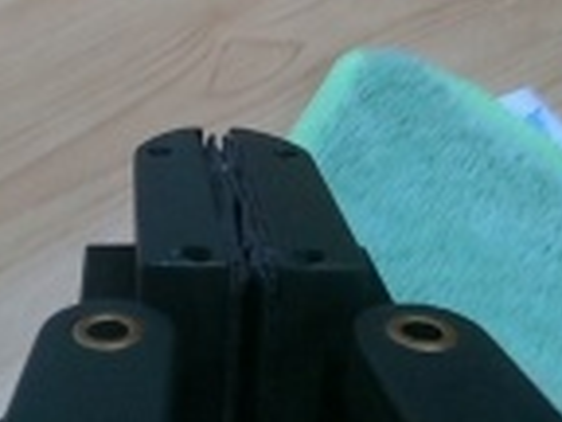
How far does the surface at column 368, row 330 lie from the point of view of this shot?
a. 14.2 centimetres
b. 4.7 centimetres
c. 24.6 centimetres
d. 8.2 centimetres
d.
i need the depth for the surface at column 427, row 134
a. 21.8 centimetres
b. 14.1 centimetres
a.
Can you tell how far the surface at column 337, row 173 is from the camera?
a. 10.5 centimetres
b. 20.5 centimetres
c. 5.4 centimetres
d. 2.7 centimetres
b.
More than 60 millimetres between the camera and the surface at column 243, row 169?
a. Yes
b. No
a.
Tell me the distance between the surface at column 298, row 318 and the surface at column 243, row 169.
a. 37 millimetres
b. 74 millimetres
a.
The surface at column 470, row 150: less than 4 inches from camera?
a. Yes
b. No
b.
